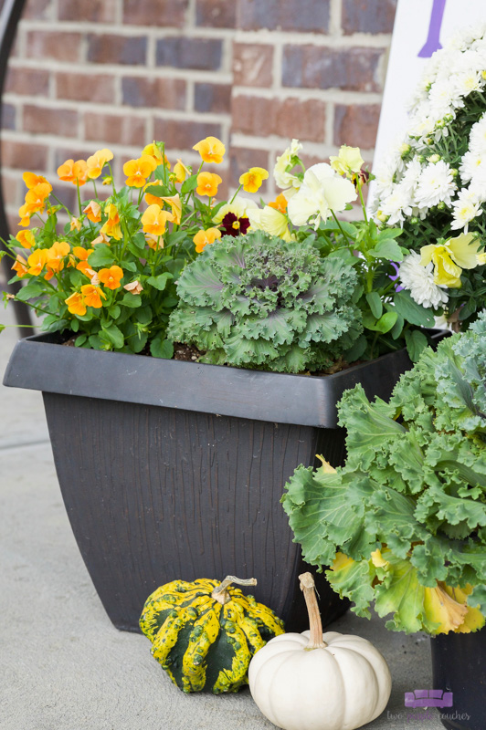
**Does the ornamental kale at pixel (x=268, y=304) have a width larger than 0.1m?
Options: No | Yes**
Yes

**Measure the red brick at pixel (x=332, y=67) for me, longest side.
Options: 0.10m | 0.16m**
0.16m

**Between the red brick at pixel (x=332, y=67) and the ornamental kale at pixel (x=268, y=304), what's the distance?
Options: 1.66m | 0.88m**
0.88m

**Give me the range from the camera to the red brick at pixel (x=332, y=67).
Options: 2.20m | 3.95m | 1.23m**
2.20m

